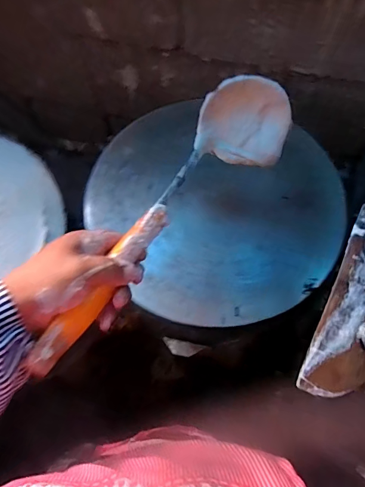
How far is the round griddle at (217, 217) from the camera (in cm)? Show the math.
Edge pixels: (84, 213), (347, 213)
True size ≈ 38.0 cm
Size in pixels = 347 − 84 = 263 px
Focal length ≈ 380 px
Depth = focal length × true size / size in pixels = 380 × 38.0 / 263 = 54.9 cm
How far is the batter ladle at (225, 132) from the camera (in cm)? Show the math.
Edge pixels: (252, 74), (42, 377)
True size ≈ 35.5 cm
Size in pixels = √((252 − 42)² + (377 − 74)²) = 369 px
Depth = focal length × true size / size in pixels = 380 × 35.5 / 369 = 36.6 cm
